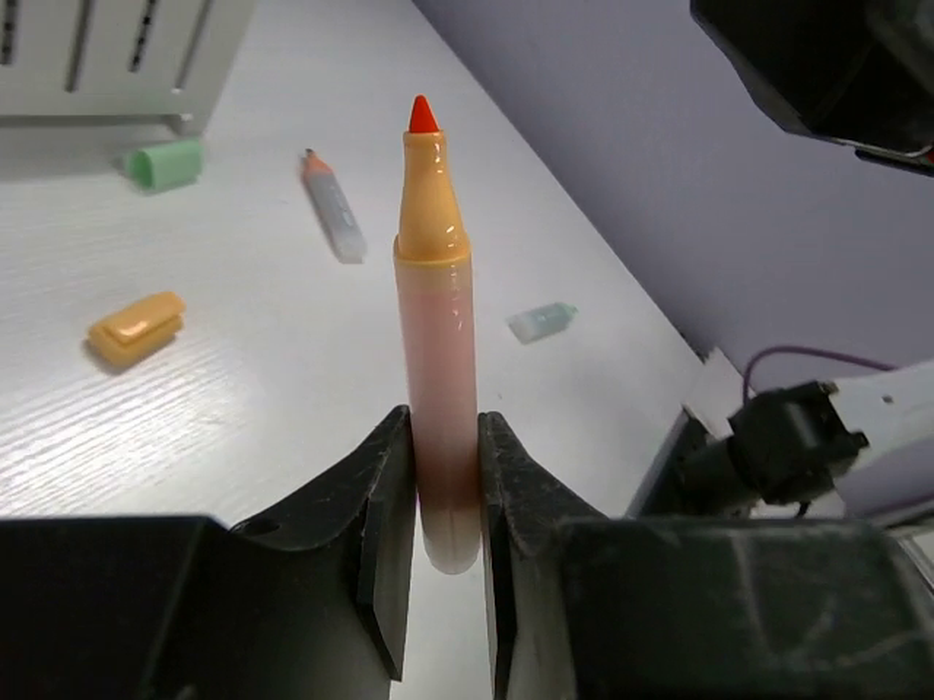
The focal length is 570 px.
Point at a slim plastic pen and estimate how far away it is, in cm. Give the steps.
Location: (432, 247)
Opposite edges: (403, 336), (473, 333)
Size in pixels = √((473 − 403)² + (336 − 333)²) = 70 px
Actual size ≈ 1.3 cm
Distance from the camera = focal length × actual size / size in pixels = 570 × 1.3 / 70 = 10.6 cm
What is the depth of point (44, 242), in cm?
28.9
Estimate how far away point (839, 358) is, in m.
0.697
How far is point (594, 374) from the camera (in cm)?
55.3
